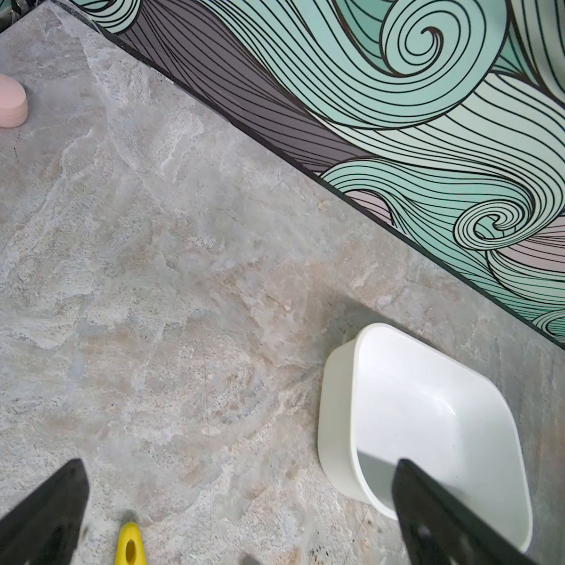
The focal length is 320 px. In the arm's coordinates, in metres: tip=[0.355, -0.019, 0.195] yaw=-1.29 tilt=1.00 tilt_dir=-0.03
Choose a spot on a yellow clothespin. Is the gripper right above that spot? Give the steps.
Yellow clothespin: pixel (129, 538)
Spot straight below the gripper: (139, 461)
Offset right in the picture ~ -0.002 m
Offset up in the picture ~ -0.045 m
Picture right, in the arm's axes = (cos(yaw), sin(yaw)) = (cos(-1.29), sin(-1.29)) = (0.277, -0.961)
Picture up, in the arm's axes = (-sin(yaw), cos(yaw)) = (0.961, 0.277)
Move = offset right * picture right + offset up * picture up = -0.002 * (0.277, -0.961) + (-0.045) * (0.961, 0.277) = (-0.044, -0.011) m
New position = tip + move = (0.355, -0.019) + (-0.044, -0.011) = (0.311, -0.030) m
Length of the move = sqrt((-0.044)**2 + (-0.011)**2) = 0.045 m
Lined up (within 0.02 m)? 0.045 >= 0.02, so no
